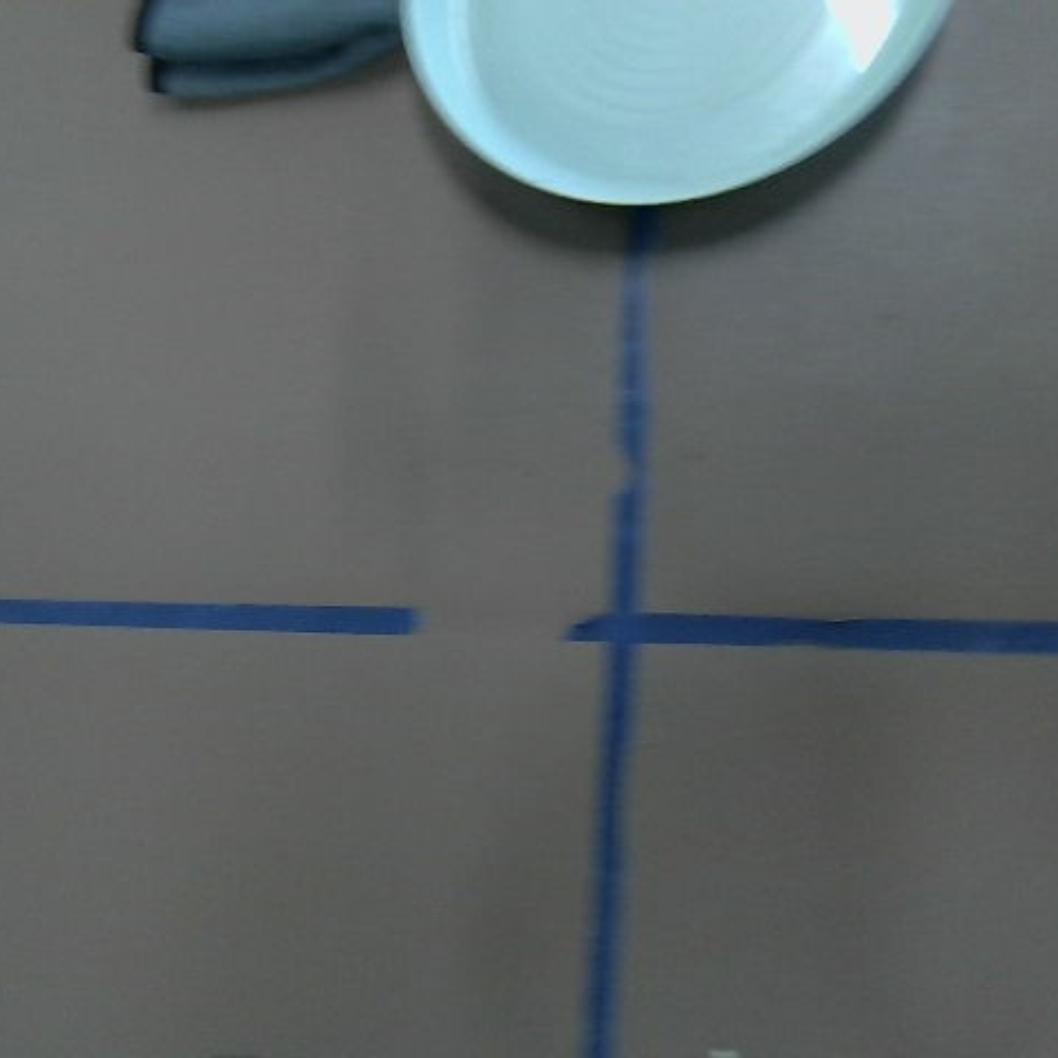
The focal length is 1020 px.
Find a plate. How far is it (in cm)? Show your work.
Pixel: (602, 100)
Endpoints: (430, 102), (878, 102)
Apparent span = 878 - 430 = 448 px
Real span: about 14.9 cm
Distance = focal length * real span / apparent span = 1020 * 14.9 / 448 = 33.9 cm
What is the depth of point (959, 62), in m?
0.342
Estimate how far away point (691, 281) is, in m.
0.348
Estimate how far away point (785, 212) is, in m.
0.346
